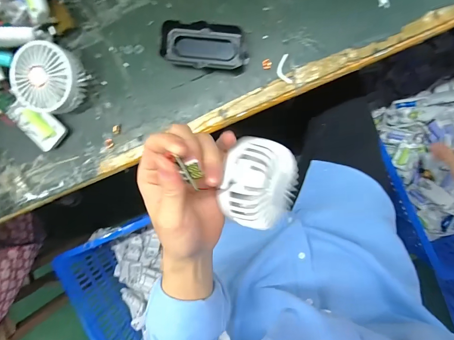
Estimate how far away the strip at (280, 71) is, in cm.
35.6
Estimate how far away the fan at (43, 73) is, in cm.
36.8
